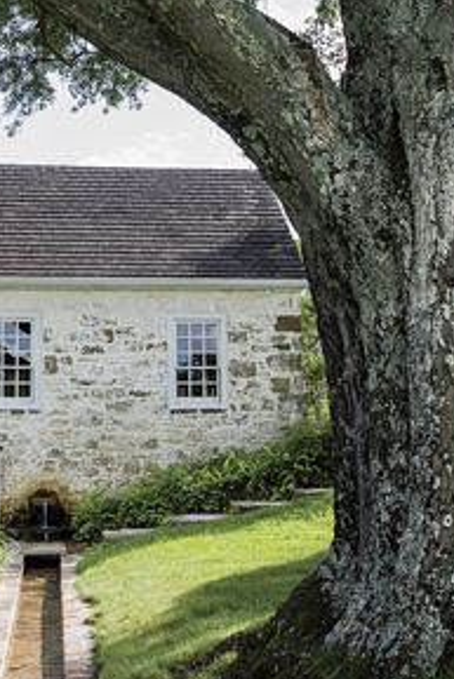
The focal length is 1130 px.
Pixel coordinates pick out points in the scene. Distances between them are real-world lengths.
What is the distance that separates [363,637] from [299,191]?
2112 mm

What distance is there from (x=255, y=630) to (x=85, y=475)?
1123 centimetres

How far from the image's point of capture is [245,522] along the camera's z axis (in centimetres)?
1504

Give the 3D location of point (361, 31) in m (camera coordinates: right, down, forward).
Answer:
(0.70, -1.61, 5.89)

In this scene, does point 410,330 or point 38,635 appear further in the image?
point 38,635

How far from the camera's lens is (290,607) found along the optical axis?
19.9 ft

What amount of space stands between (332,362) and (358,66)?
1.54 meters

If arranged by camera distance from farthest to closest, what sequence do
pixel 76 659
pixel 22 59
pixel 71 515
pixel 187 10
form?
pixel 71 515 > pixel 22 59 > pixel 76 659 > pixel 187 10

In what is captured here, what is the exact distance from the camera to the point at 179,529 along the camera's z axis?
15301 mm

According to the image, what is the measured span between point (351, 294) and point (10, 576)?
8.99m

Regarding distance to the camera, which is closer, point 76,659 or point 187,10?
point 187,10

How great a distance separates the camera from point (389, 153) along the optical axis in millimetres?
5510

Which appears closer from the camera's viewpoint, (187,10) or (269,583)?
(187,10)

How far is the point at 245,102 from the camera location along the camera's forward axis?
17.4ft

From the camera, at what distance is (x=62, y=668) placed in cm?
915

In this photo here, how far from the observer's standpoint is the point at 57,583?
1336cm

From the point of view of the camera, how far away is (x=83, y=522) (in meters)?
16.4

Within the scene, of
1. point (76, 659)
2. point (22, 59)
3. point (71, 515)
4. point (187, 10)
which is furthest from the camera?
point (71, 515)

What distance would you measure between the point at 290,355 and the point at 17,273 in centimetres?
464

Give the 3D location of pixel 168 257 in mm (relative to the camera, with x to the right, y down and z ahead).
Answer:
(-983, -1374, 18685)

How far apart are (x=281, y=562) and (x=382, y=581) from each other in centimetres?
603

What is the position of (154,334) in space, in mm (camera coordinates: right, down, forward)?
(-1183, -82, 18165)

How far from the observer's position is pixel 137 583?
11.3 meters
